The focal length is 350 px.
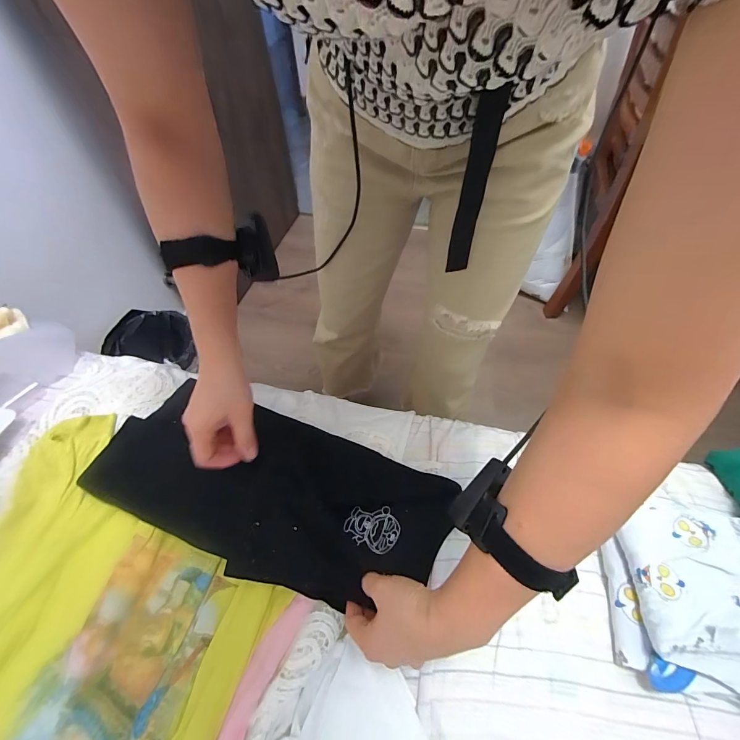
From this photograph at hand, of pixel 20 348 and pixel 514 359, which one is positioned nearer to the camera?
pixel 20 348

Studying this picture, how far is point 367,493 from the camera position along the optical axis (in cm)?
42.6

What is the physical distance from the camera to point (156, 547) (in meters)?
0.383

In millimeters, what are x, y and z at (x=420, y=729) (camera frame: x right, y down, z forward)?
(46, 328, 317)

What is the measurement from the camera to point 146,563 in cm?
37.3

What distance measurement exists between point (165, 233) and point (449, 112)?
30.0 centimetres

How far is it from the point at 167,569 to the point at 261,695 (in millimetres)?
160

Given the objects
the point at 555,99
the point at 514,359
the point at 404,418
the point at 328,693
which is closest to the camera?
the point at 328,693

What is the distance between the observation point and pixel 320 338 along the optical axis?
30.32 inches

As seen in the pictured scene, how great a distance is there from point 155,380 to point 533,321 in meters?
1.238

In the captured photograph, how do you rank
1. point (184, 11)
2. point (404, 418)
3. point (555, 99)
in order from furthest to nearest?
point (404, 418) > point (555, 99) > point (184, 11)

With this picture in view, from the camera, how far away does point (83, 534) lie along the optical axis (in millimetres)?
404

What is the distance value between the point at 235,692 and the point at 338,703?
0.307 feet

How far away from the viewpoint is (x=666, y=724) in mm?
322

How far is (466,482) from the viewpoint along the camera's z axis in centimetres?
45.7

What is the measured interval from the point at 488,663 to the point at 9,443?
0.637m

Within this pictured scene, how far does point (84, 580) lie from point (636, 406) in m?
0.543

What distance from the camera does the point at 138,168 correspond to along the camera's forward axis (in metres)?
0.313

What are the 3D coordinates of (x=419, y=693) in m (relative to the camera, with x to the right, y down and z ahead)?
(0.048, 0.310, 0.333)

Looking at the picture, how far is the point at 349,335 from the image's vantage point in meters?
0.740

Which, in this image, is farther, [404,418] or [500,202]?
[404,418]

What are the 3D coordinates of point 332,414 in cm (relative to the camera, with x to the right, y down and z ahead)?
(-5.5, 6.6, 51.5)

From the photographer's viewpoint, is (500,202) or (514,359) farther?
(514,359)
